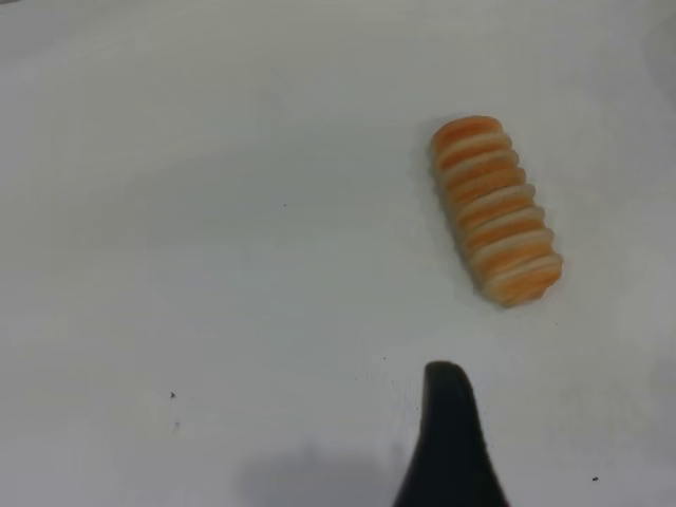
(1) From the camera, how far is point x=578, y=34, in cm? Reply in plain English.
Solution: Looking through the camera, point x=578, y=34 is about 55.4 centimetres away.
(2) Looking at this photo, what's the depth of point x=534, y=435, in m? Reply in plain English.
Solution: The distance from the camera to point x=534, y=435 is 0.453 metres.
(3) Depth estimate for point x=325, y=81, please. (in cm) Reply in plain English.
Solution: The camera is separated from point x=325, y=81 by 54.1 centimetres.
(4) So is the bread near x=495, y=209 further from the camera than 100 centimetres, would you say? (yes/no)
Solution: no
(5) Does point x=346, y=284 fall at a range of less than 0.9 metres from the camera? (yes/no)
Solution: yes
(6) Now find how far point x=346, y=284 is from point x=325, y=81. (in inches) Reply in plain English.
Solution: A straight line from point x=325, y=81 to point x=346, y=284 would be 7.0 inches long.
